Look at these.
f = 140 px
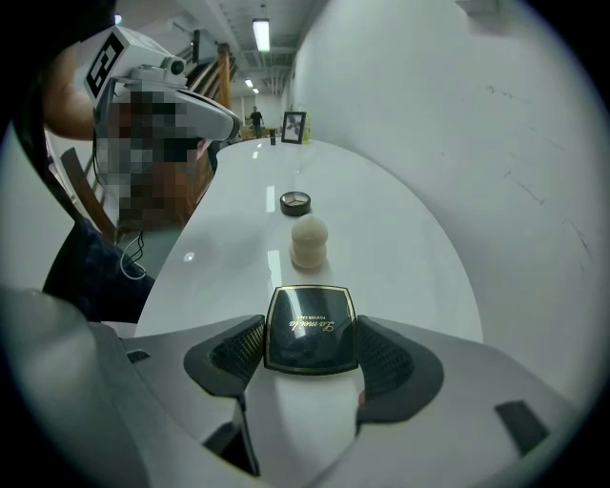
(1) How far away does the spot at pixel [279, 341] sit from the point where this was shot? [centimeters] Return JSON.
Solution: {"answer_cm": 8.7}
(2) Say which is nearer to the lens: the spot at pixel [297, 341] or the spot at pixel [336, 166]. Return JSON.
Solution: {"answer": "spot at pixel [297, 341]"}
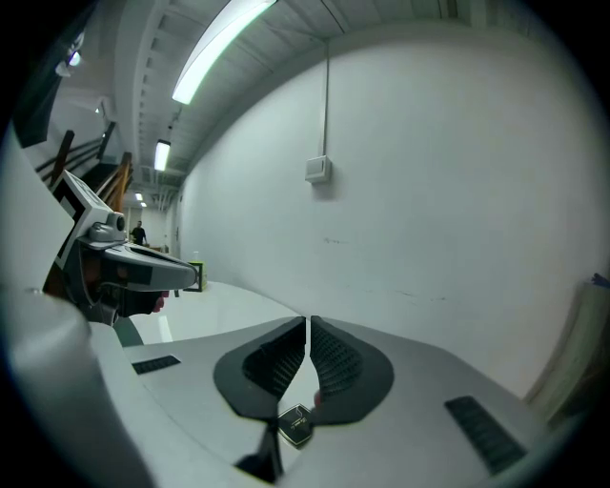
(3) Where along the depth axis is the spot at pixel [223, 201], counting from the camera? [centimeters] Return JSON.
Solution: {"answer_cm": 104.8}
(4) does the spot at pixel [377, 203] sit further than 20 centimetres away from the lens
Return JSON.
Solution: {"answer": true}
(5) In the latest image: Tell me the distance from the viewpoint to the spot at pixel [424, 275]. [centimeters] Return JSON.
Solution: {"answer_cm": 34.3}
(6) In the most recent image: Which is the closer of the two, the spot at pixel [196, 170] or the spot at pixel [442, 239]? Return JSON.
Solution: {"answer": "spot at pixel [442, 239]"}
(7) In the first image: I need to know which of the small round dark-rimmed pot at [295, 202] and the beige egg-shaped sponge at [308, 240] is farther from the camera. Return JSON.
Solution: {"answer": "small round dark-rimmed pot"}
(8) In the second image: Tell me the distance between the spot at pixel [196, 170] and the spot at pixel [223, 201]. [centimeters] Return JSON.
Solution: {"answer_cm": 163.0}
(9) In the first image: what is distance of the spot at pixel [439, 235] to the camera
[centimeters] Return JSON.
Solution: {"answer_cm": 22.3}
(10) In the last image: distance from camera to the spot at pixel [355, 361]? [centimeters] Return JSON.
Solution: {"answer_cm": 5.9}
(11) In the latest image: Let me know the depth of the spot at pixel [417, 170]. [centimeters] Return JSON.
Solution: {"answer_cm": 34.2}
